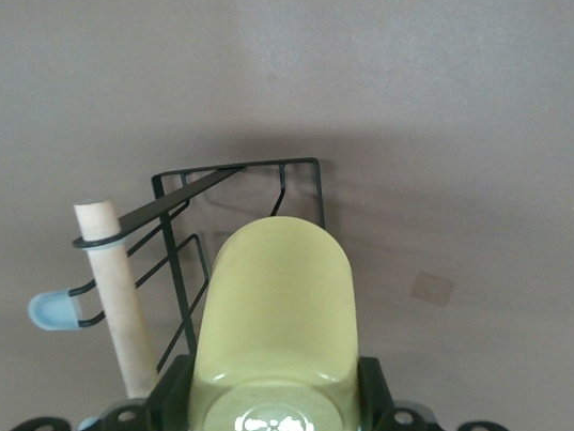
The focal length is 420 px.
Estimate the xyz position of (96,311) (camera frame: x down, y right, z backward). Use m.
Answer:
(0.048, -0.095, -0.210)

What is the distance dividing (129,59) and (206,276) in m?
0.180

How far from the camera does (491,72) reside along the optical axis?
0.895ft

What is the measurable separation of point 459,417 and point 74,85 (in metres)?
0.421

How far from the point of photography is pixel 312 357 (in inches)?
5.25

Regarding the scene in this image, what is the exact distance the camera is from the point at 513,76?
271mm

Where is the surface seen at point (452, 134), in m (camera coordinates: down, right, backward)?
(-0.057, 0.117, -0.288)

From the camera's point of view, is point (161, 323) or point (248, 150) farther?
point (161, 323)

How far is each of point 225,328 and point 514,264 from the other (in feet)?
0.814

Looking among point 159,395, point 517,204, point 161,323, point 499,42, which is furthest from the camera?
point 161,323

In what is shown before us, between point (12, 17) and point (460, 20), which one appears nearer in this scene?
point (460, 20)

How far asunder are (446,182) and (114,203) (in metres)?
0.267

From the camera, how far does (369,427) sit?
0.390ft

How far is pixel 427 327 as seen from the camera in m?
0.330

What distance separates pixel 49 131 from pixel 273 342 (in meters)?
0.304

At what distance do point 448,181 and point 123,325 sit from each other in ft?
0.769

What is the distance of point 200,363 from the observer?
5.65 inches

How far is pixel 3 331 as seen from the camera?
1.360 ft

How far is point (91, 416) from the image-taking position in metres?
0.423

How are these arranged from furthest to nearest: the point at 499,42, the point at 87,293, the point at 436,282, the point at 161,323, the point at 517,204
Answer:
the point at 161,323
the point at 436,282
the point at 517,204
the point at 499,42
the point at 87,293

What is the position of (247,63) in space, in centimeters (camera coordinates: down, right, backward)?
(-11.0, -2.8, -30.3)

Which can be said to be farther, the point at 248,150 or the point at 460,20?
the point at 248,150

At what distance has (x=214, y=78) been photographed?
1.017ft
